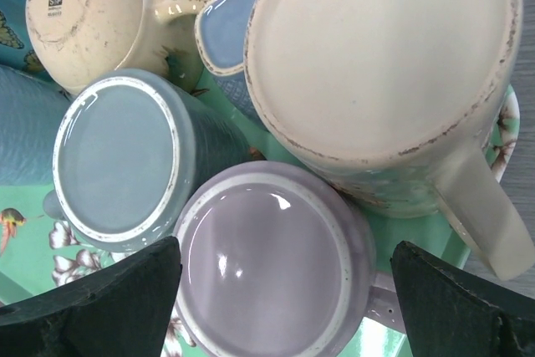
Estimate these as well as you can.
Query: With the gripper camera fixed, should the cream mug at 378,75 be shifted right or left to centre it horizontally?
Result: Left
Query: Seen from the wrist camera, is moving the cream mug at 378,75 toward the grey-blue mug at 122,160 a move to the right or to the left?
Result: Left
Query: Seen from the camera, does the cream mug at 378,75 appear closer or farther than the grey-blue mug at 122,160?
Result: Closer
